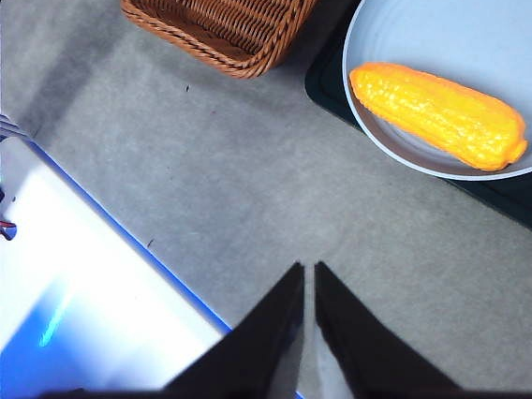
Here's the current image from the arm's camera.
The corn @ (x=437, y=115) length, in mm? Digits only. 136
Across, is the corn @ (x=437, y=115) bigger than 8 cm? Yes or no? No
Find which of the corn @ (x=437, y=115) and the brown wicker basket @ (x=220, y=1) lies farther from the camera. brown wicker basket
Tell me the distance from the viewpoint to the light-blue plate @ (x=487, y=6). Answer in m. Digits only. 0.334
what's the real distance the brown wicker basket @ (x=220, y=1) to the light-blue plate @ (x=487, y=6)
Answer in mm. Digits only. 252
